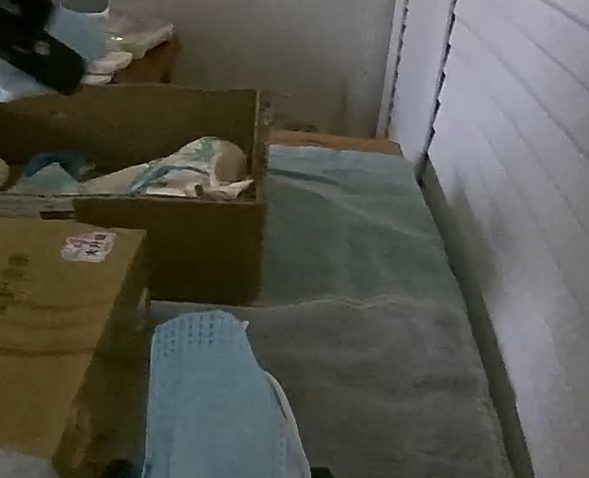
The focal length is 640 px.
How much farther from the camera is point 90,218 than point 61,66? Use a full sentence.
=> The distance from the camera to point 90,218 minus the distance to point 61,66 comes out to 0.071 metres.
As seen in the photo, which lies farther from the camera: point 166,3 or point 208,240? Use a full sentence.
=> Of point 166,3 and point 208,240, the one sitting further away is point 166,3.
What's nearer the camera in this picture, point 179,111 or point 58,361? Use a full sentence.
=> Of point 179,111 and point 58,361, the shallower in depth is point 58,361.
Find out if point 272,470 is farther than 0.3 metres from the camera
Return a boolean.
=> false
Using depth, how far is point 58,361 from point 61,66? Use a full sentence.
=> distance from point 58,361 to point 61,66 is roughly 0.109 metres
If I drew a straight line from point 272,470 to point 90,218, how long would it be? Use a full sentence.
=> The real-world distance between point 272,470 and point 90,218 is approximately 0.209 metres.
